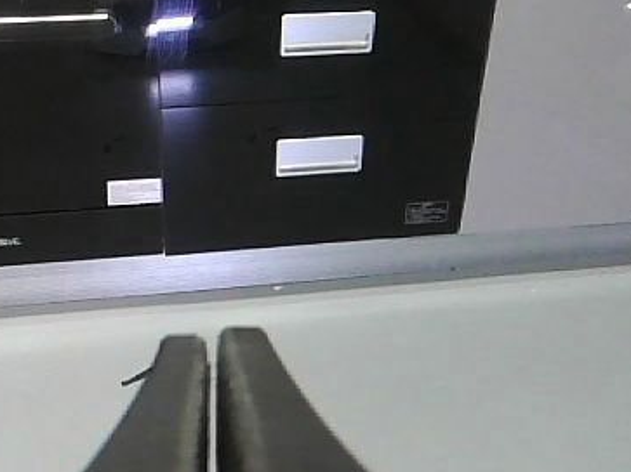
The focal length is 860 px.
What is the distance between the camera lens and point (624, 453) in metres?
1.362

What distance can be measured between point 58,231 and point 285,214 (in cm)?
41.4

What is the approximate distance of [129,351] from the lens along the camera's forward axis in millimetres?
1517

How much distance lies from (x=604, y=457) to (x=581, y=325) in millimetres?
380

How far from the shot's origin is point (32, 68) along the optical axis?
1301 mm

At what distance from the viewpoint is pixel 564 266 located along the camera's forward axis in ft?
6.053

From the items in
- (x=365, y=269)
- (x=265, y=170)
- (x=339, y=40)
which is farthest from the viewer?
(x=365, y=269)

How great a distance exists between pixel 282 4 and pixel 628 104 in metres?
0.696

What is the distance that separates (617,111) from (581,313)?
1.260 ft

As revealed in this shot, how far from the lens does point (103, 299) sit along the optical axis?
1.616 metres

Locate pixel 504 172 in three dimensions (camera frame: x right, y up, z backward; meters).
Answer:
(0.348, 0.120, -1.654)

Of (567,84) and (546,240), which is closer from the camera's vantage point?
(567,84)

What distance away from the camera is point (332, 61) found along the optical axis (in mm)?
1448

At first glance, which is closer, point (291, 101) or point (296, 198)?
point (291, 101)

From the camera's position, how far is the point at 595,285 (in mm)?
1817

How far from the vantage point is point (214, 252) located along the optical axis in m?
1.592

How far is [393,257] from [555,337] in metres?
0.318

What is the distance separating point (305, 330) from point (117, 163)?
1.523 feet

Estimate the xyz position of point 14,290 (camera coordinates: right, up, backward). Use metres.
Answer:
(-0.553, -0.103, -1.544)

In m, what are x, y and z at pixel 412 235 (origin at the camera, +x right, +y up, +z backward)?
(0.184, 0.003, -1.684)

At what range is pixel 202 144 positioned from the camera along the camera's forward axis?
1464 mm

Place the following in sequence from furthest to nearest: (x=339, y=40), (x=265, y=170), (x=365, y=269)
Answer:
(x=365, y=269) > (x=265, y=170) > (x=339, y=40)

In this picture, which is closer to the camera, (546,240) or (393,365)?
(393,365)
